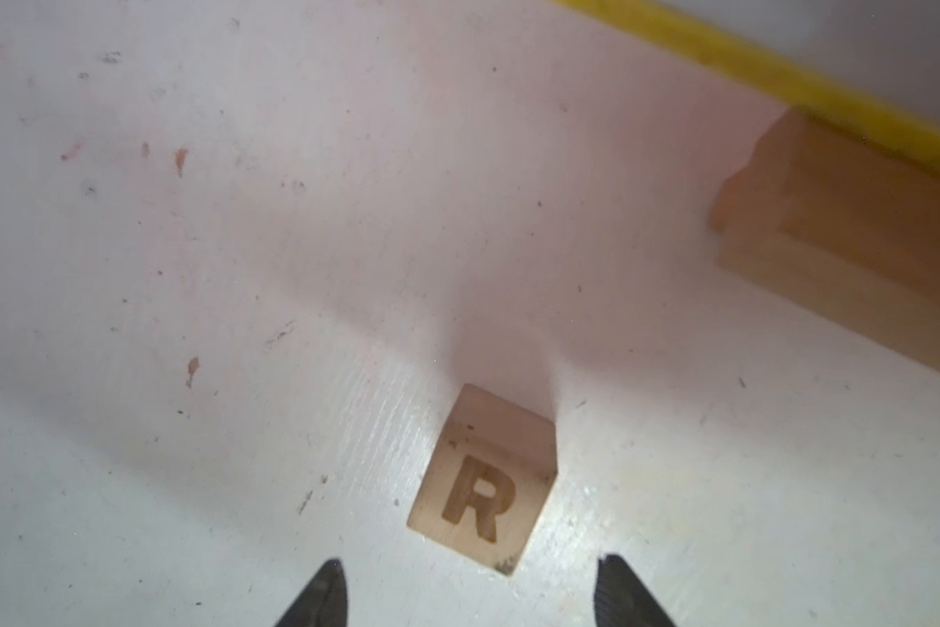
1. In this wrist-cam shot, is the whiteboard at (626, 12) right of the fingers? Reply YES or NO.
YES
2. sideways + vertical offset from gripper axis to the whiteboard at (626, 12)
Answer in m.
0.035 to the right and 0.100 up
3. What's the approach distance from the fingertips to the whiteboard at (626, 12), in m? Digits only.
0.072
